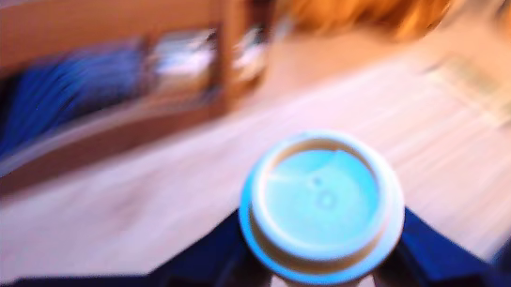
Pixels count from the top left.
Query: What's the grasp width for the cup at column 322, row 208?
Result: 3.3 centimetres, roughly.
